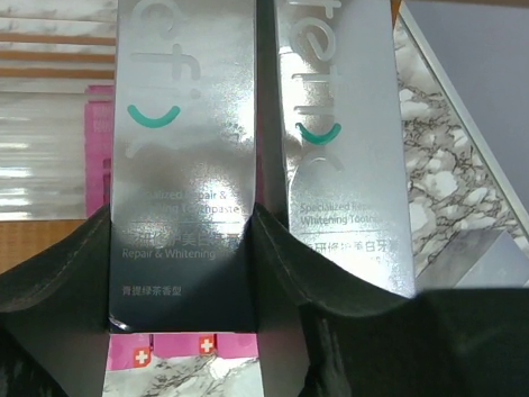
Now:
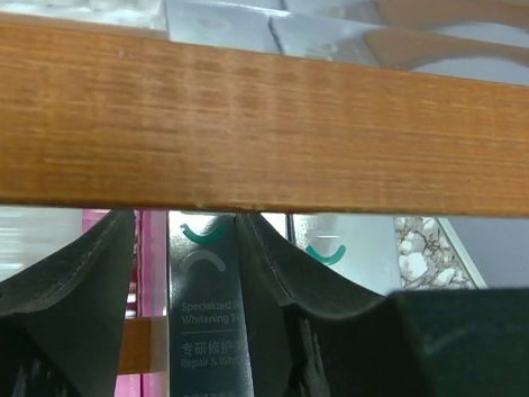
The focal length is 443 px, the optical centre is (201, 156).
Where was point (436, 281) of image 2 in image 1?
[466, 201]
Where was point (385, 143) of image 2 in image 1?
out of view
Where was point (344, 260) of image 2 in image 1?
[339, 140]
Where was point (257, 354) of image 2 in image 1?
on the gripper
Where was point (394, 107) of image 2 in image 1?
out of view
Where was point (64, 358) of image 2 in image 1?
on the gripper
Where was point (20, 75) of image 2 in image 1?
out of view
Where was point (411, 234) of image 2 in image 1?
[441, 152]
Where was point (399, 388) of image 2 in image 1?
on the gripper
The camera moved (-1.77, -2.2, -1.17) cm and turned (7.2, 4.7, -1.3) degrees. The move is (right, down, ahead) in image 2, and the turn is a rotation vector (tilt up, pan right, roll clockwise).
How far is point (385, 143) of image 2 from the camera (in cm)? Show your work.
Match in image 1: out of view, so can't triangulate
Depth ≈ 5.6 cm
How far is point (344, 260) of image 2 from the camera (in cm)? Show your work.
Match in image 1: (339, 140)
Lens distortion: small
Corrected for the turn = (339, 140) rotated by (-7.2, -4.7, 1.3) degrees = (300, 198)
Shift in y = 198 - 260 = -62 px
Pixels from centre = 198 - 156 = 42 px
Depth = (focal length * move down - pixels from centre * move ahead) / shift = (443 * (-2.2) - 42 * (-1.17)) / (-62) = (-974.6 - (-49.14)) / (-62) = -925.46 / (-62) = 14.9 cm
